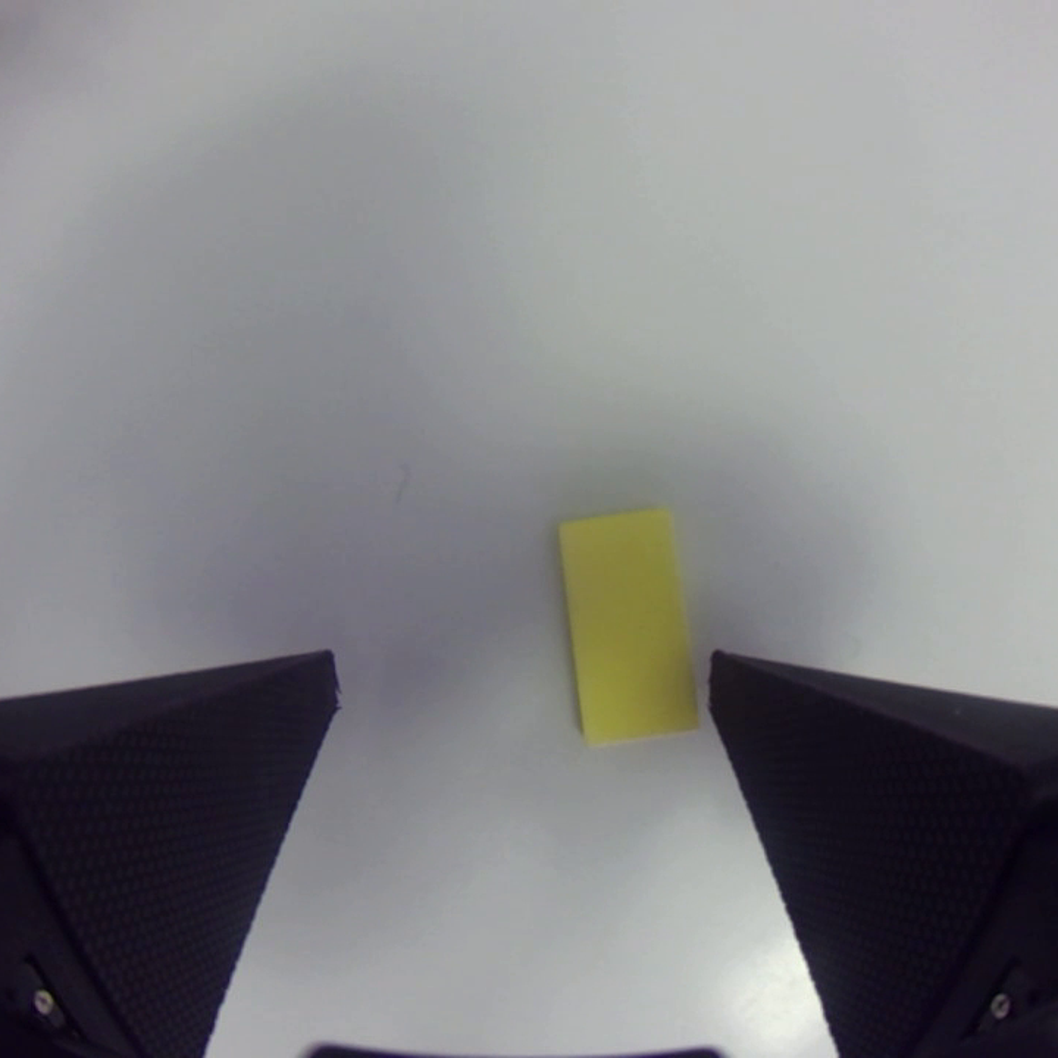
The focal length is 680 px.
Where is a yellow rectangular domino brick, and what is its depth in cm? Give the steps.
Position in the image: (619, 545)
Opposite edges: (614, 515), (641, 737)
Span in pixels = √((641 − 614)² + (737 − 515)²) = 224 px
Physical span ≈ 4.2 cm
Distance = focal length × physical span ÷ span in pixels = 680 × 4.2 ÷ 224 = 12.8 cm
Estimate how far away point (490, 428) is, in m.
0.137
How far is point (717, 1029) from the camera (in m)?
0.106
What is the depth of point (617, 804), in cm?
11.9
